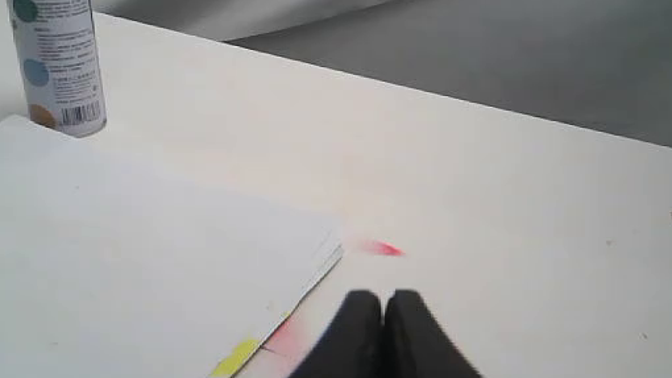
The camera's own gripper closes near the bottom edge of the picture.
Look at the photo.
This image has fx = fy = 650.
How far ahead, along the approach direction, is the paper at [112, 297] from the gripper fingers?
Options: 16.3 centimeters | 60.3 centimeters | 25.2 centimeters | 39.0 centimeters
25.2 centimeters

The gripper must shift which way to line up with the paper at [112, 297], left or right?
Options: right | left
left

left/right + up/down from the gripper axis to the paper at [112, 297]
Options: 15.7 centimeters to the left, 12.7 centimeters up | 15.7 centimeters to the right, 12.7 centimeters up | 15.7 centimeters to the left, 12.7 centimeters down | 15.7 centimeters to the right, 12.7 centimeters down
15.7 centimeters to the left, 12.7 centimeters down

